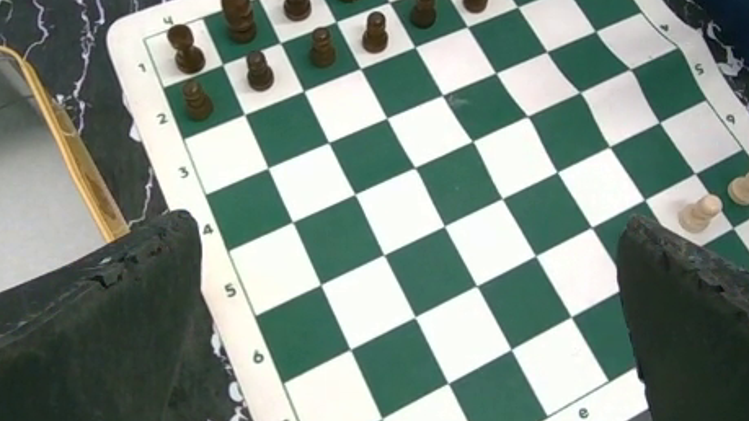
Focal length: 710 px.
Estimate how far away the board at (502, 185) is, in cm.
41.6
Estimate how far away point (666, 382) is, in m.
0.119
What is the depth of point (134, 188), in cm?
38.7
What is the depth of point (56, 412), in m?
0.089
